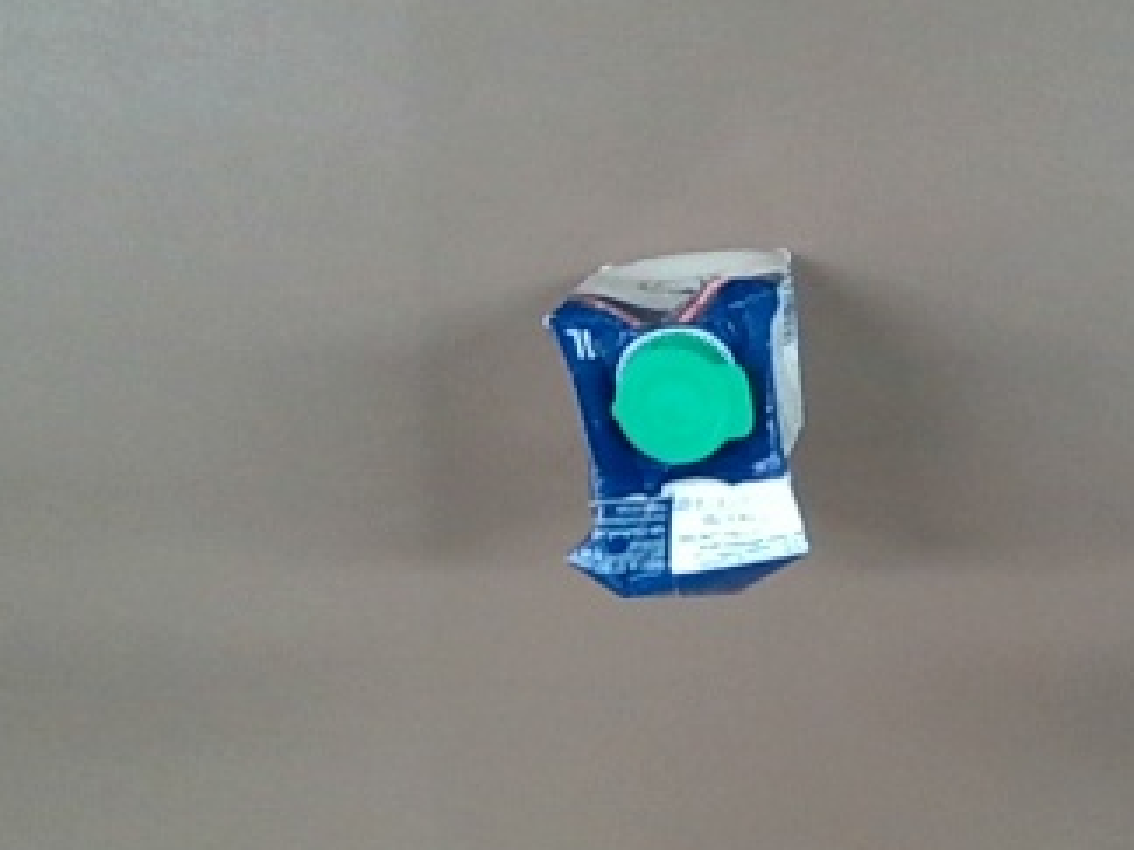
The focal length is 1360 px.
Do you know how wide the green cap at (680,386) is? In m, please. Just the number.
0.032
